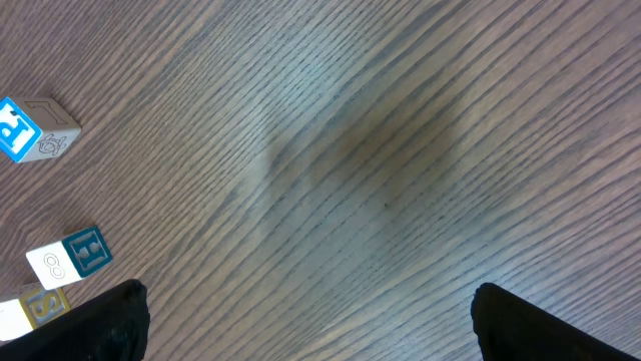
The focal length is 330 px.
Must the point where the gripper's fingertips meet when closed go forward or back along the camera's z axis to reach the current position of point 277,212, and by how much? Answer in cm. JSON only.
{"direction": "forward", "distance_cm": 13.0}

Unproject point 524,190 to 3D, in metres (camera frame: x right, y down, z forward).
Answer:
(0.129, 0.007, 0.202)

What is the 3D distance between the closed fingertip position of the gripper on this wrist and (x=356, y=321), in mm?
159

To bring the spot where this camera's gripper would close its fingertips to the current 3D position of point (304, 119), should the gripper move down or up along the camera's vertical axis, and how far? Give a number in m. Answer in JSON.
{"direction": "up", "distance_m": 0.073}

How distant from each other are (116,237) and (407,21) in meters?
0.252

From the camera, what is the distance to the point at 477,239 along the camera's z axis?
212 mm

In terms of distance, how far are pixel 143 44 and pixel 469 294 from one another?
274mm

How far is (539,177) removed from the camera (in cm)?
19.9

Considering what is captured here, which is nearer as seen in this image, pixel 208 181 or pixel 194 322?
pixel 208 181

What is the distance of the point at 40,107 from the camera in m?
0.215

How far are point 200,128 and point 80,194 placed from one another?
110 millimetres

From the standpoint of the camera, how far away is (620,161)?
192 mm

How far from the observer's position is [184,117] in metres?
0.218

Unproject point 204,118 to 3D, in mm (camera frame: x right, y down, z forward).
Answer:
(-75, -40, 216)

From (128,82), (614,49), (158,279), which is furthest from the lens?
(158,279)

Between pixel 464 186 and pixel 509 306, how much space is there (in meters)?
0.137

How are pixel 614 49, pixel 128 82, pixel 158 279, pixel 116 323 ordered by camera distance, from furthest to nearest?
pixel 158 279, pixel 128 82, pixel 614 49, pixel 116 323

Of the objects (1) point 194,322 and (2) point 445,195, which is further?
(1) point 194,322

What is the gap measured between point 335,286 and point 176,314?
0.419 feet

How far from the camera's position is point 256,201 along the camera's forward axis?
0.224 m

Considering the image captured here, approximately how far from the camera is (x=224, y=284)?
9.51 inches

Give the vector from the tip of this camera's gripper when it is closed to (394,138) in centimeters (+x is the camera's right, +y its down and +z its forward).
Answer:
(4.8, -6.0, 11.0)

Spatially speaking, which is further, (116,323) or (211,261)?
(211,261)

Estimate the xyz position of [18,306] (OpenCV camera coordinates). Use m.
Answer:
(-0.216, 0.092, 0.233)

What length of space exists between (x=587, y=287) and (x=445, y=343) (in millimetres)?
99

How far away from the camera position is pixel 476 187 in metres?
0.205

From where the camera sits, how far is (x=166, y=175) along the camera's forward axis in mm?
228
